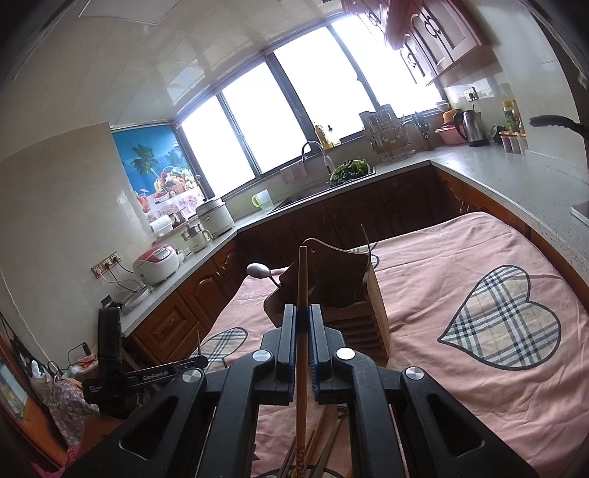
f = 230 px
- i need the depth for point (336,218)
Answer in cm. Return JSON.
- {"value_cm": 141.8}
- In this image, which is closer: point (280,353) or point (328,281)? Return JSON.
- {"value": "point (280,353)"}
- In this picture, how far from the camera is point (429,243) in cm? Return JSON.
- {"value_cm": 48.3}
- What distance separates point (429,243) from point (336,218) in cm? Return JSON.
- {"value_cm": 95.8}
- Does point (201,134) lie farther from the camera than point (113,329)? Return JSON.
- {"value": true}
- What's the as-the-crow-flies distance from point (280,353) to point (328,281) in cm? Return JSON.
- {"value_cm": 23.0}
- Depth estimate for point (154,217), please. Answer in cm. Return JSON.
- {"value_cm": 172.9}
